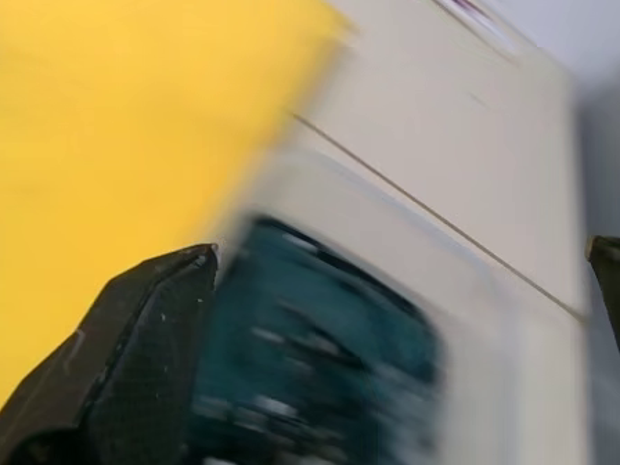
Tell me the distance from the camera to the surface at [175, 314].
8.5 centimetres
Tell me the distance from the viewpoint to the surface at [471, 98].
47.0 centimetres
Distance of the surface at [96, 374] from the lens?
6.6 centimetres
